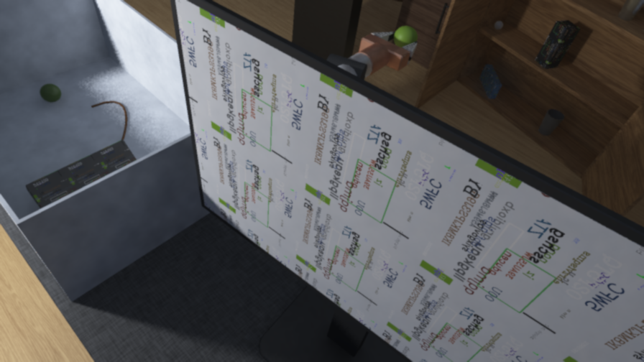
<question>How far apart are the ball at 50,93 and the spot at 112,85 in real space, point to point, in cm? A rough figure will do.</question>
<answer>Approximately 14cm</answer>
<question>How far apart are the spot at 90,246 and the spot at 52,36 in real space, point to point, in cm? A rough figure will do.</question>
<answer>Approximately 63cm</answer>
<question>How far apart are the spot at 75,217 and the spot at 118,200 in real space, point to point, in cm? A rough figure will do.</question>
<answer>Approximately 6cm</answer>
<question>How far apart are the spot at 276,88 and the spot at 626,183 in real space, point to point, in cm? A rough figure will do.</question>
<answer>Approximately 163cm</answer>
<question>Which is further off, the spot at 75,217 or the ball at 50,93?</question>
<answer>The ball at 50,93</answer>
